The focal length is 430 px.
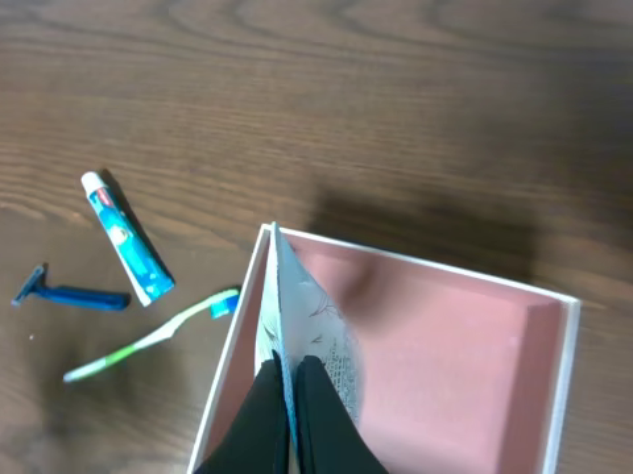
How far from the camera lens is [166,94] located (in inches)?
17.21

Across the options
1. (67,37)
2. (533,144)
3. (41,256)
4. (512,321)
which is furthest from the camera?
(67,37)

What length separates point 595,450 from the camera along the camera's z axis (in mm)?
304

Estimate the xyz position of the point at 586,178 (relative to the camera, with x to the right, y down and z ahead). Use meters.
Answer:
(0.209, -0.046, 0.343)

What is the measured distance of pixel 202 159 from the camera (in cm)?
41.2

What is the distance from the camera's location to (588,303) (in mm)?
324

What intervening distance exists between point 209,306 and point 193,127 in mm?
181

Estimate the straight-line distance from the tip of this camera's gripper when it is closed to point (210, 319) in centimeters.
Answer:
29.6

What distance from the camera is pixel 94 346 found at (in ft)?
1.282

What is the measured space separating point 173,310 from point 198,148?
0.159 metres

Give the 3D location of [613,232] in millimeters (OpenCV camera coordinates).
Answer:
(222, -3, 331)

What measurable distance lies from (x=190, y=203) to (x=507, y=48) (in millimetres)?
316

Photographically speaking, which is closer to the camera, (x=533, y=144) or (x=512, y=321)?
(x=512, y=321)

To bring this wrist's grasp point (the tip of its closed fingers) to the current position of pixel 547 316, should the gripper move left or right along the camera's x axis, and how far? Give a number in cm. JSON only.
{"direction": "right", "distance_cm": 15.3}

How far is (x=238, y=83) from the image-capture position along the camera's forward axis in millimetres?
423

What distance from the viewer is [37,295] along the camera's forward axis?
0.407 meters

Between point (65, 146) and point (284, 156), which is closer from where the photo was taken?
point (284, 156)

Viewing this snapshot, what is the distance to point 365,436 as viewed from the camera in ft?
1.087

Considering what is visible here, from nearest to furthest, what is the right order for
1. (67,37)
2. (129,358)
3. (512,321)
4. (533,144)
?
1. (512,321)
2. (533,144)
3. (129,358)
4. (67,37)

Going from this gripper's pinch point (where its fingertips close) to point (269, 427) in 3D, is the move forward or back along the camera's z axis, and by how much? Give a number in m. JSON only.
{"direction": "back", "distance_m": 0.031}

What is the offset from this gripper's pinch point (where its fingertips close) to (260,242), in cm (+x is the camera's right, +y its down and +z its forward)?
(-3.2, -3.0, 19.3)

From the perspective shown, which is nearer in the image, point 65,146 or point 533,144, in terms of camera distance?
point 533,144

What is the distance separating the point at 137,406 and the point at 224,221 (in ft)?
0.597

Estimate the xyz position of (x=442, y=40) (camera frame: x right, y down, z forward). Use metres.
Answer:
(0.113, -0.178, 0.391)

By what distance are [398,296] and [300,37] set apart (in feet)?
0.882

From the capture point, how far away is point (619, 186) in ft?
1.108
